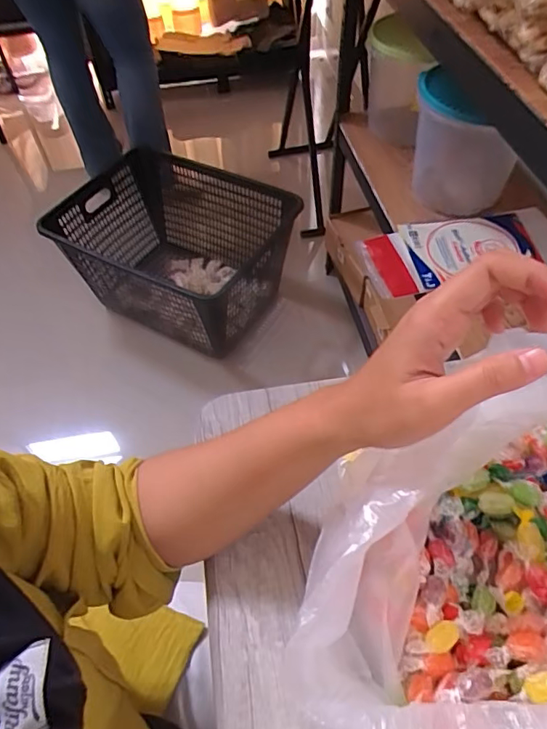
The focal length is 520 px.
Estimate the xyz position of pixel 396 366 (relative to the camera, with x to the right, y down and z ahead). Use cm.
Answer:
(5.8, 0.1, 24.4)

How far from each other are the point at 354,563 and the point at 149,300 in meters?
1.298

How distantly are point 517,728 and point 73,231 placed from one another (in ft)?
5.094

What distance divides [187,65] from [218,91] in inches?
7.92

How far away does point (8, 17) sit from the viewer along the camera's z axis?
1.762 meters

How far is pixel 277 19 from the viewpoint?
2.489 metres

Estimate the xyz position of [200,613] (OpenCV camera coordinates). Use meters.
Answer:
(-0.071, 0.242, 0.502)

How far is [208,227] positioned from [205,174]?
0.193m

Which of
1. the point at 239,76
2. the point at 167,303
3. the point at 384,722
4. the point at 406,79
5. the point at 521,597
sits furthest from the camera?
the point at 239,76

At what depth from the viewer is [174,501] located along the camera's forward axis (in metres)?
0.329

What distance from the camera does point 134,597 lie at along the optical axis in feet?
1.146

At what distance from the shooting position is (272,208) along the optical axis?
1437 mm

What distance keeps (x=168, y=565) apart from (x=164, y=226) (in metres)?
1.536

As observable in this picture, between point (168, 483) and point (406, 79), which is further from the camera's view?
point (406, 79)

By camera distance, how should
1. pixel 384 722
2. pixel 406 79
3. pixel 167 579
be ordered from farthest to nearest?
pixel 406 79 > pixel 167 579 > pixel 384 722

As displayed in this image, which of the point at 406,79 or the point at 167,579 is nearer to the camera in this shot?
the point at 167,579

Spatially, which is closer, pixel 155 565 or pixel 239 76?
pixel 155 565

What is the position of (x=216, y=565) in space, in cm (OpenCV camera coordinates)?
(-3.9, 13.6, 35.0)

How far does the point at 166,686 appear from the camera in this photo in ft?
1.430

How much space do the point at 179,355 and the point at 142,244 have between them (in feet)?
1.405

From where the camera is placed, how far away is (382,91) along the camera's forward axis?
1205 mm

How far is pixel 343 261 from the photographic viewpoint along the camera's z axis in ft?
4.604

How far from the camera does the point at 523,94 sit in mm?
556
